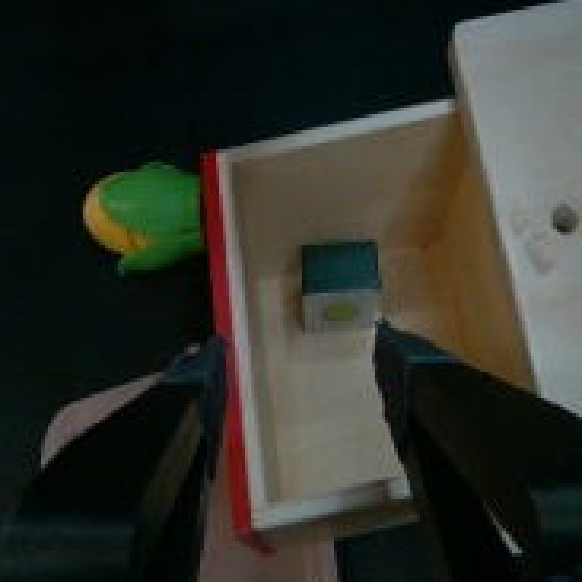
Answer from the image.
[request] quick check: the spot at x=411, y=93 or the spot at x=300, y=462 closer to cam?
[reply] spot at x=300, y=462
[request] Camera-to-open cream wooden drawer at x=329, y=405 range? [centimetres]
[reply] 24.3
[request] Next, the distance between the spot at x=300, y=462 and the open cream wooden drawer at x=329, y=405. [centimetres]
[reply] 2.5
[request] the spot at x=58, y=548 vs the spot at x=395, y=561, which is further away
[reply] spot at x=395, y=561
